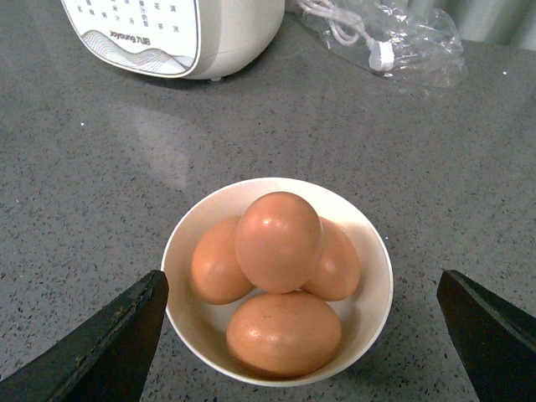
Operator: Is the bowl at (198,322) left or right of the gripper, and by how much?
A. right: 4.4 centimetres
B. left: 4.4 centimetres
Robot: B.
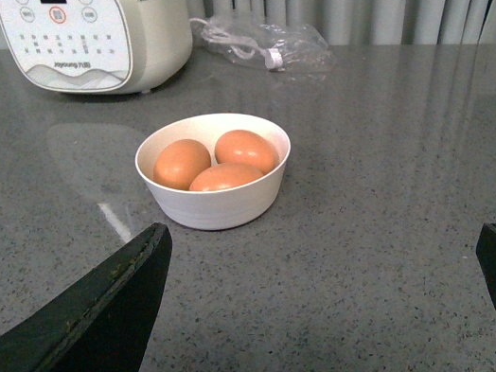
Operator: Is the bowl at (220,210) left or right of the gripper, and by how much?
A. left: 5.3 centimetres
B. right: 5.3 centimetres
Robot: A.
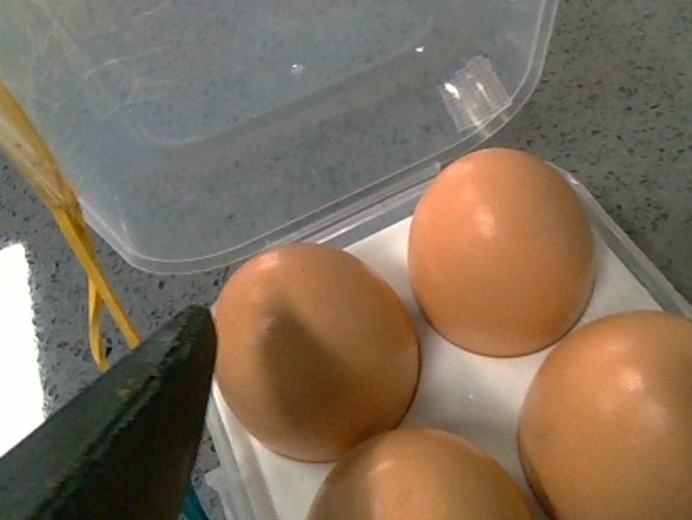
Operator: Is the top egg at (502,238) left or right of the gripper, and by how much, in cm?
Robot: Right: 1.3 centimetres.
